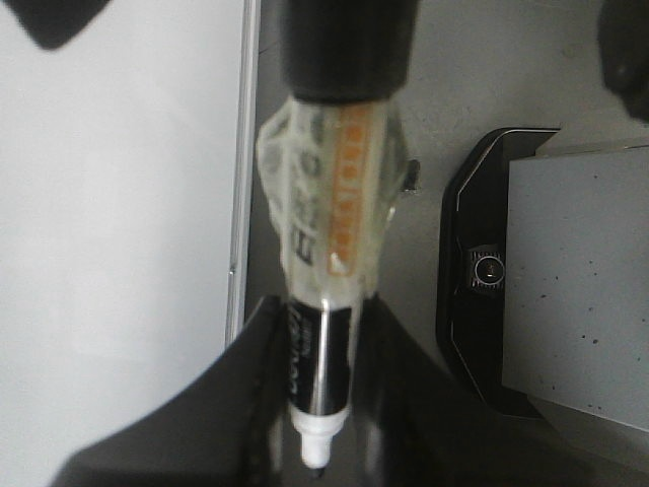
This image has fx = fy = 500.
**How much more depth does the spot at pixel 94,41 have than the marker at 325,233? Use cm.**
21.3

**How much more depth does the spot at pixel 513,286 have than the spot at pixel 562,191? Use cm.**
10.6

**How much more depth does the spot at pixel 2,18 have than the spot at pixel 356,180? Use cm.**
18.1

**Please tell me the depth of the spot at pixel 613,405 as seen from the camera. Use cm.**
56.3

**Tell me how far into the scene the spot at pixel 535,17 sits, measured from the camera. Use cm.**
102.0

**Estimate the distance that separates the marker at 325,233 and the spot at pixel 535,17. Use cm.**
110.5

